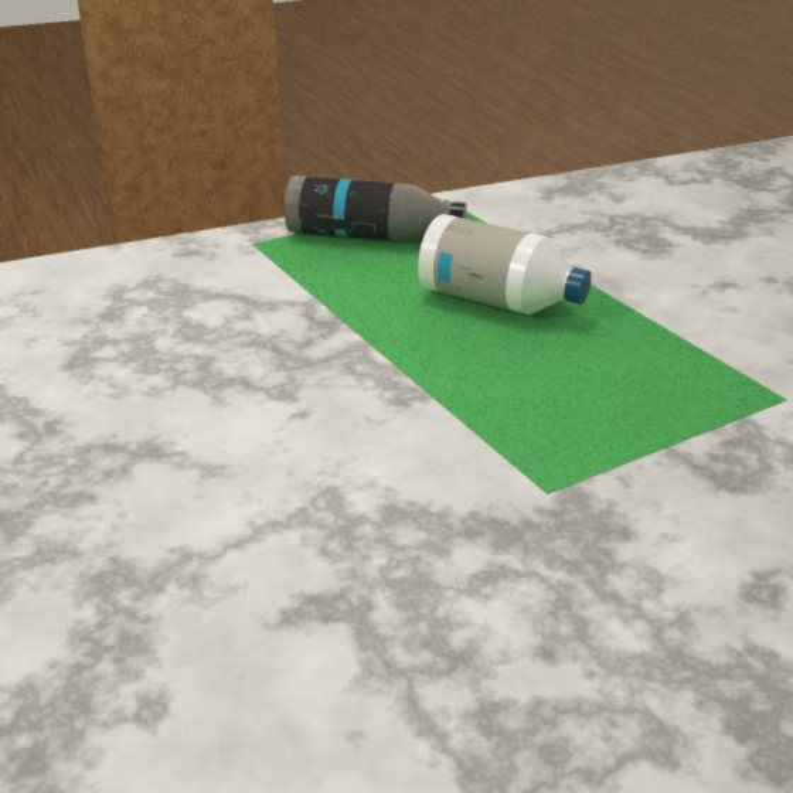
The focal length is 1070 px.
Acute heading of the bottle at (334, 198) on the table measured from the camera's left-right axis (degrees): 11
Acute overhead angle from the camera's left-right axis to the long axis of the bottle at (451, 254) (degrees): 30
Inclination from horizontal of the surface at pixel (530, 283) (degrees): 80
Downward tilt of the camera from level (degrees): 32
